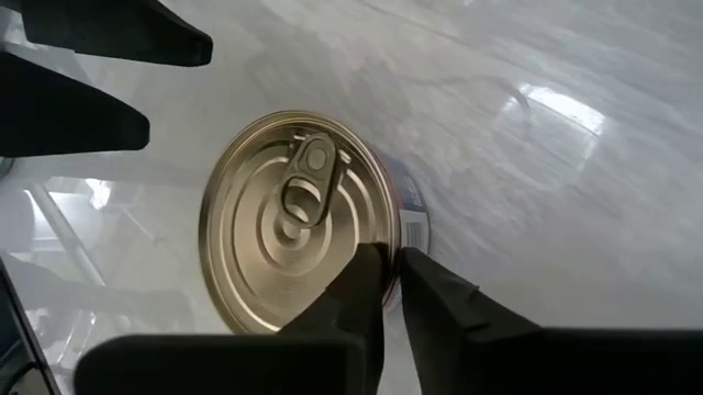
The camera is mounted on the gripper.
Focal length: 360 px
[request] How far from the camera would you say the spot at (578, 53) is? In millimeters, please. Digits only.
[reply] 120
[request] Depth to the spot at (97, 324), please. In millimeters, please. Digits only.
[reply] 259
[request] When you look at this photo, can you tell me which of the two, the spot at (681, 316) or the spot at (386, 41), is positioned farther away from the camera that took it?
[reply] spot at (386, 41)
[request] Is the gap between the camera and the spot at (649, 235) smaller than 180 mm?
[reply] yes
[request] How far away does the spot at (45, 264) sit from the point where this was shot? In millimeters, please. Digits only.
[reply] 303
